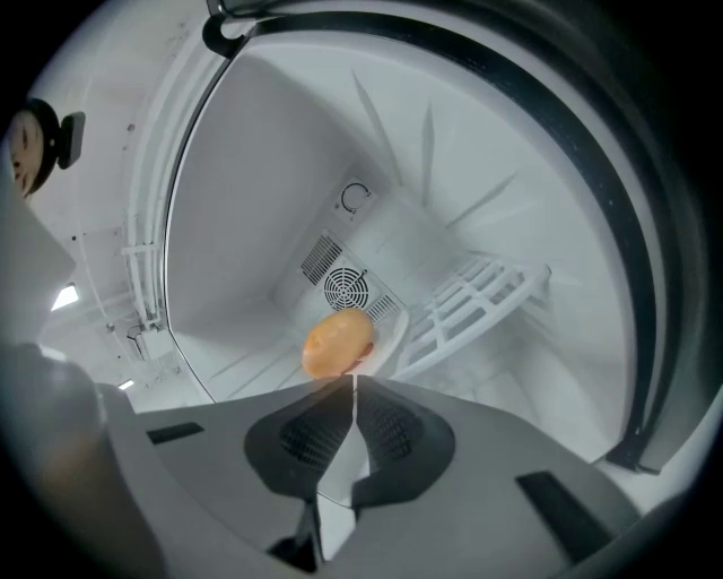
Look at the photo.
Question: From where the camera is, is the spot at (267, 337) the more distant one compared to the spot at (390, 198)?
Answer: Yes.

Question: Could you tell me how far apart the spot at (290, 173) and the spot at (320, 140) really are? I need it in cm.
Answer: 5.2

Question: Camera-to-spot at (320, 140) range? I need it in cm.
Answer: 15.9

Question: How far is the spot at (290, 173) from me, looking through this camera? I need it in cm.
Answer: 17.5

Question: Is the spot at (304, 286) nearer the camera than the spot at (199, 283), or is it the reverse?
Answer: spot at (199, 283)

Question: Depth of the spot at (391, 182) from the viewer? I need it in cm.
Answer: 20.7

Question: How far is the spot at (199, 283) from the spot at (391, 182)? I need it in cm.
Answer: 30.1

